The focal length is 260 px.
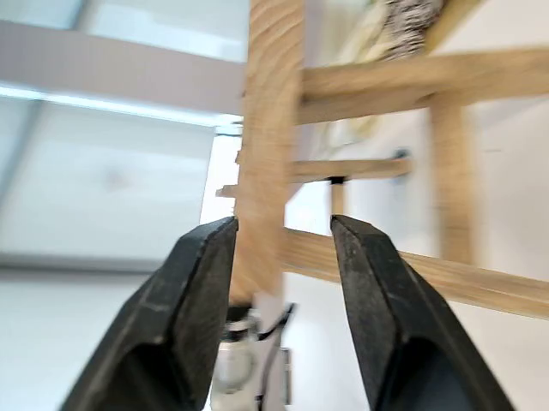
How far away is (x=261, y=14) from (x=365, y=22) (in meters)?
0.42

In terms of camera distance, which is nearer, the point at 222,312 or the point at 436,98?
the point at 222,312

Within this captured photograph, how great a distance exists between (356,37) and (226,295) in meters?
0.52

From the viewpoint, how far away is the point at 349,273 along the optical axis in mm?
78

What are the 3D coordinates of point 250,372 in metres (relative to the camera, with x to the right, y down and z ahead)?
(-0.039, 0.216, 0.358)

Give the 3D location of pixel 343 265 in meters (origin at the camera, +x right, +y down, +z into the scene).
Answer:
(0.021, 0.016, 0.085)

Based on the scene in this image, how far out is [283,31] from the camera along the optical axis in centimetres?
11.9

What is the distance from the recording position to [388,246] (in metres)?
0.07

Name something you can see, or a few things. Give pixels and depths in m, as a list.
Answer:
- board (268,153): 0.119 m

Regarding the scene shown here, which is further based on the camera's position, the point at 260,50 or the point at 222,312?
the point at 260,50

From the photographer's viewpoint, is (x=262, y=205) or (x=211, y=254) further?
(x=262, y=205)

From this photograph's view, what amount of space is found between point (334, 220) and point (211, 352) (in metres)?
0.06

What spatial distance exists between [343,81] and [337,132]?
1.352 feet

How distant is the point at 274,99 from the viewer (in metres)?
0.12

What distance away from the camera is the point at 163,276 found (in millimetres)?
61

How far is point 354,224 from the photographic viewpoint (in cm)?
8.5

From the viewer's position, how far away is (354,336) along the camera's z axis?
74 millimetres

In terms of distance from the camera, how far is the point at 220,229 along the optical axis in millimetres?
80
